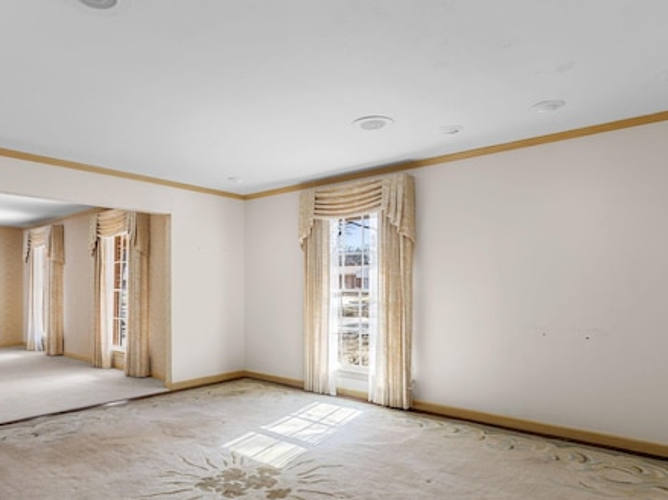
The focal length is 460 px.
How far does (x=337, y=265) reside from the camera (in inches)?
225

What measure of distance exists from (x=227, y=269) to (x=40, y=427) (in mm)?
3003

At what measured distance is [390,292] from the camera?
5049 millimetres

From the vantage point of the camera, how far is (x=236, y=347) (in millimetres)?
6407

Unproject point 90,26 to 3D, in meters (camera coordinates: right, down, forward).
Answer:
(-1.23, -1.13, 2.23)

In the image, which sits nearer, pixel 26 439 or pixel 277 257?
pixel 26 439

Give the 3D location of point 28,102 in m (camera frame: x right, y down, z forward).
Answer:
(-2.20, -1.06, 3.12)

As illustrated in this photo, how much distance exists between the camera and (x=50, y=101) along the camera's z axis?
3.12 metres

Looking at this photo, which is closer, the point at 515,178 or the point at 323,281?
the point at 515,178

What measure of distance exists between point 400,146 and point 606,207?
1784mm

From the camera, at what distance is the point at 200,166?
4980mm

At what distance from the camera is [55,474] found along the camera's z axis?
302cm

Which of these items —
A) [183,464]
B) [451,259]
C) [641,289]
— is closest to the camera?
[183,464]

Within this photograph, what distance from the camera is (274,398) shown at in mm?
5250

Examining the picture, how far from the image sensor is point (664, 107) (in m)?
3.80

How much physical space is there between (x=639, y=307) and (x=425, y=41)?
2.84 m

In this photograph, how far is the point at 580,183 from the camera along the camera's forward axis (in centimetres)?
424

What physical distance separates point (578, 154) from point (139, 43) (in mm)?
3640

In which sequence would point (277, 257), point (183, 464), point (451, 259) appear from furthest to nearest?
1. point (277, 257)
2. point (451, 259)
3. point (183, 464)

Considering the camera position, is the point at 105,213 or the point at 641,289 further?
the point at 105,213

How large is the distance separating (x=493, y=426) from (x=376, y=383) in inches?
49.1

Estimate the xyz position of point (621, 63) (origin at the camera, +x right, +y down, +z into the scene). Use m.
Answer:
(1.70, -1.11, 3.00)

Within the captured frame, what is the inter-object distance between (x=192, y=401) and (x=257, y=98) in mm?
3488
